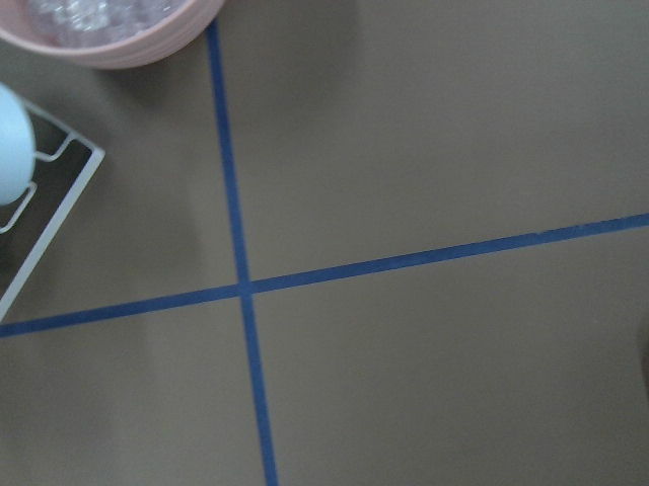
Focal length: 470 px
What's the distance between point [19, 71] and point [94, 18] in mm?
Looks like 104 mm.
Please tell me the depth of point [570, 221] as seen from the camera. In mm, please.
Point [570, 221] sits about 371 mm away.
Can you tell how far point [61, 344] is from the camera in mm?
Estimated at 377 mm.
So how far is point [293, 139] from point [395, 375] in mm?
That's roughly 204 mm.
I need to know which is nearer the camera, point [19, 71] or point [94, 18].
Closer: point [94, 18]
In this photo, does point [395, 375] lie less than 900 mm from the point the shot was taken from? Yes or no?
Yes.
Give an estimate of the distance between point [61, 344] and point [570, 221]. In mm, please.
Estimated: 416 mm.
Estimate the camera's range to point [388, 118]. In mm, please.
Depth: 376 mm.
